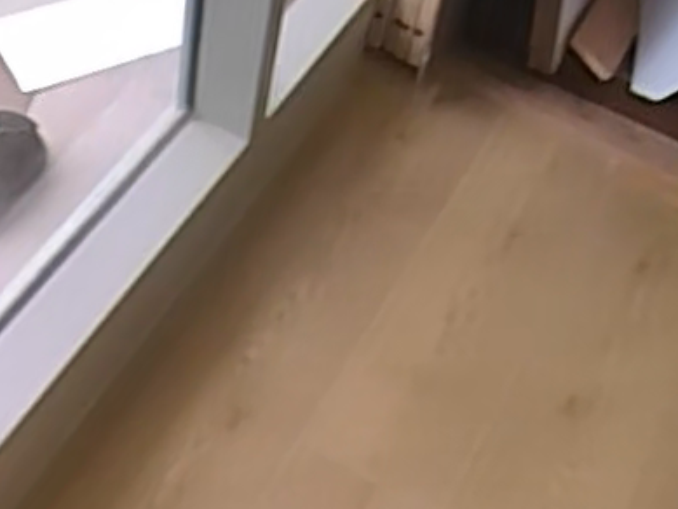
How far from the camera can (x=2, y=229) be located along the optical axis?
1.565 m

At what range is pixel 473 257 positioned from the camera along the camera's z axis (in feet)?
5.317

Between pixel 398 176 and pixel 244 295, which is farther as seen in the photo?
pixel 398 176

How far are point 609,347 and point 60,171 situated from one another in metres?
0.782

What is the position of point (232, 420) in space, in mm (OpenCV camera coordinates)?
(-131, 205, 1430)

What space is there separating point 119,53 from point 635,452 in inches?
38.83

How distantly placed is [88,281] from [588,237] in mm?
708

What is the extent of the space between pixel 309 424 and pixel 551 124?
0.640m

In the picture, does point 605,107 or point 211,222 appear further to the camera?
point 605,107

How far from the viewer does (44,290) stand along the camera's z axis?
1338mm

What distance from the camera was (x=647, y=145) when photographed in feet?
5.879

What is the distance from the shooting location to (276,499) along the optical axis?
1.372 metres

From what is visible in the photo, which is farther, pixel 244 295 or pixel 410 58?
pixel 410 58

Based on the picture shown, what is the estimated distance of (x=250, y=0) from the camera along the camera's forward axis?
143.6cm

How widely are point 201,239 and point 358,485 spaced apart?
0.370m

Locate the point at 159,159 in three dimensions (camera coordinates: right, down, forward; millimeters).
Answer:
(-229, -121, 1487)

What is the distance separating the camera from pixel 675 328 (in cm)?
159.1

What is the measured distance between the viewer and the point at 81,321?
132.3cm

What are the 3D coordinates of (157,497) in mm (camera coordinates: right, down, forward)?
(-213, 285, 1352)

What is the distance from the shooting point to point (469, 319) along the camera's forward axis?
61.92 inches

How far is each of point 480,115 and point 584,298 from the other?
1.101ft
